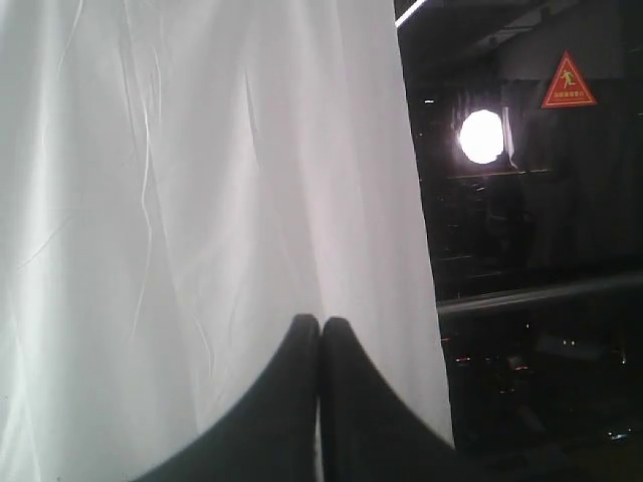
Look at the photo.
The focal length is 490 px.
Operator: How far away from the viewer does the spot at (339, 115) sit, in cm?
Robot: Maybe 73.0 centimeters.
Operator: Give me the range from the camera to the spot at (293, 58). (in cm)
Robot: I'd say 72.8 centimeters.
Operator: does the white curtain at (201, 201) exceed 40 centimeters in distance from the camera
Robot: yes
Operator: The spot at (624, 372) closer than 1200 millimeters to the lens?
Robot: no
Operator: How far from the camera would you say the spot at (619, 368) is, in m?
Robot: I'd say 2.307 meters.
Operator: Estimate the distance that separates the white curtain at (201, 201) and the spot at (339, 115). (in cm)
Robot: It comes to 25.0 centimeters.
